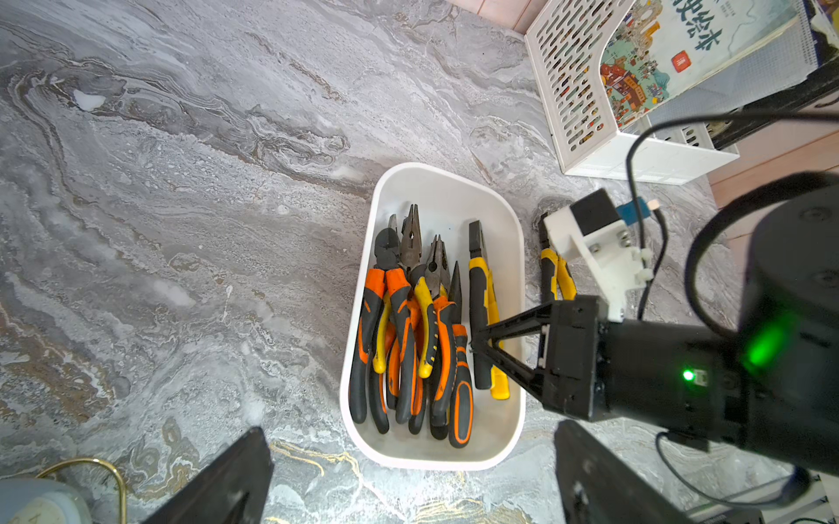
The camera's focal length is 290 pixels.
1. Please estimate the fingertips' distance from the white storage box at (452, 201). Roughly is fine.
25 centimetres.
